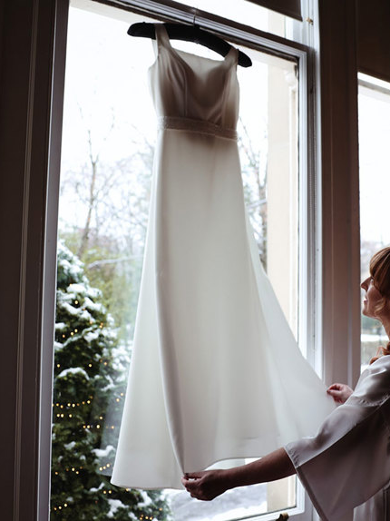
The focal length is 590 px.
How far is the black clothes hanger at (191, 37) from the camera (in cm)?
167.2
